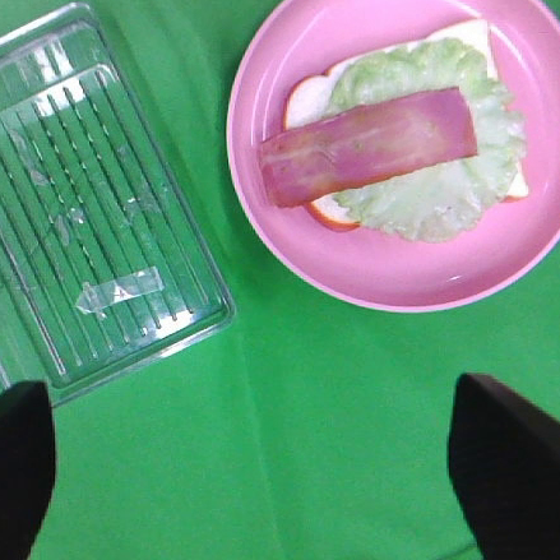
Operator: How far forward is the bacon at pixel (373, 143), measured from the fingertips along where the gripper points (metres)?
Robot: ~0.257 m
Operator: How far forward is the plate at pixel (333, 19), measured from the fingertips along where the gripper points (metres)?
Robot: ~0.309 m
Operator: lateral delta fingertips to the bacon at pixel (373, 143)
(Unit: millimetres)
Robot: 74 mm right
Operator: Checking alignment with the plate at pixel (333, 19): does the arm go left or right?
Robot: Right
